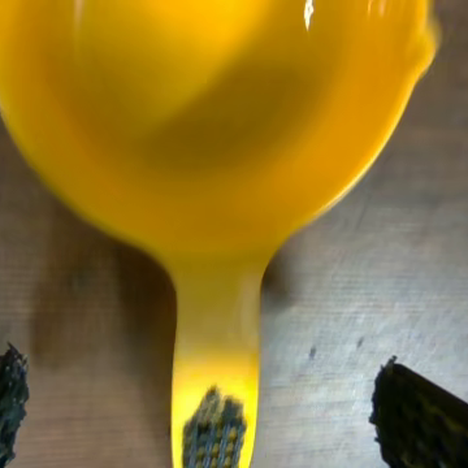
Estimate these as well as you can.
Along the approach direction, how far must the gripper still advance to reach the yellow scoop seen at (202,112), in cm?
about 2.3 centimeters
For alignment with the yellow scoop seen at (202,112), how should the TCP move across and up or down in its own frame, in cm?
left 0.0 centimeters; up 5.6 centimeters
